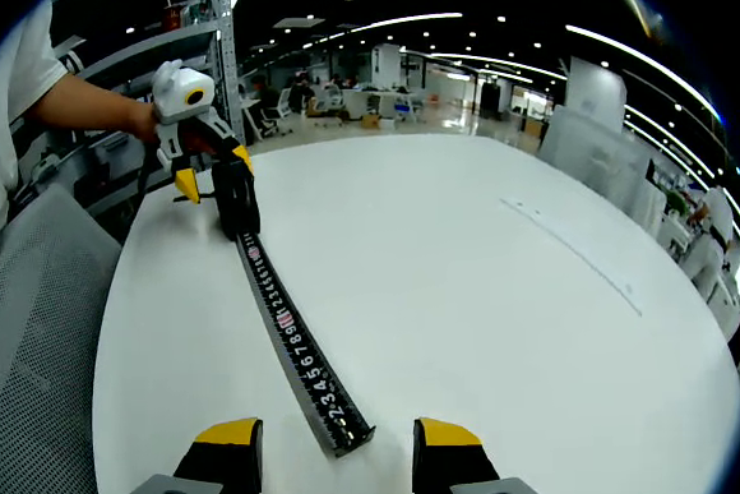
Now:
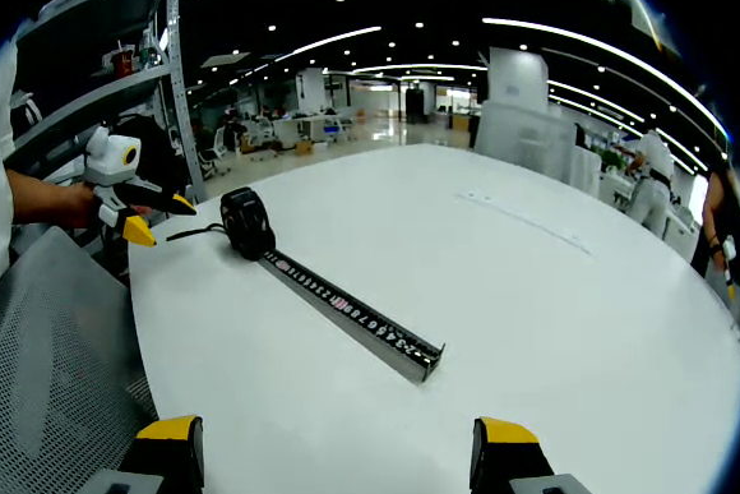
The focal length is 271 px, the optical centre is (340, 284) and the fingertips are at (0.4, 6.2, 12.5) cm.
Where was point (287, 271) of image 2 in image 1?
[255, 261]
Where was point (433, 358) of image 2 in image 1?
[358, 435]
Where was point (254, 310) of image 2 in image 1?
[205, 301]
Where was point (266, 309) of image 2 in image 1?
[215, 303]
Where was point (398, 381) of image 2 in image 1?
[311, 442]
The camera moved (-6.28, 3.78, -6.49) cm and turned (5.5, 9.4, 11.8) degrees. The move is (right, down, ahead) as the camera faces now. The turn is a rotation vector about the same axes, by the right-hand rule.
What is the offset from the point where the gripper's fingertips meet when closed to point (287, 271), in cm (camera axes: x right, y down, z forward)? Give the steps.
Same point in image 1: (255, 261)
Lens distortion: small
With the camera's turn undone = (255, 261) rotated by (-5.5, -9.4, -11.8) degrees = (203, 310)
Shift in x = 203 − 287 = -84 px
Pixels from centre = 203 − 340 = -137 px
Depth = (focal length × move right − pixels from centre × move ahead) / shift = (271 × (-6.28) − (-137) × (-6.49)) / (-84) = (-1701.88 − 889.13) / (-84) = -2591.01 / (-84) = 30.8 cm
Right of the camera = (x − centre x) × depth / focal length = (287 − 340) × 30.8 / 271 = -6.0 cm
Down from the camera = (y − centre y) × depth / focal length = (271 − 284) × 30.8 / 271 = -1.5 cm
Offset = (right, down, depth) − fingertips = (-6.0, -1.5, 30.8) − (0.4, 6.2, 12.5) = (-6.4, -7.7, 18.3) cm
Between the fingers? no
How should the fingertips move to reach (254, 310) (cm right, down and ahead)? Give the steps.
Same point in image 1: (205, 301)
Lens distortion: too large to triangulate
Depth by eye ≈ 26.3 cm
Right of the camera ≈ -8.7 cm
Down from the camera ≈ 2.7 cm
Offset = (right, down, depth) − fingertips = (-8.7, 2.7, 26.3) − (0.4, 6.2, 12.5) = (-9.1, -3.5, 13.8) cm
Between the fingers? no
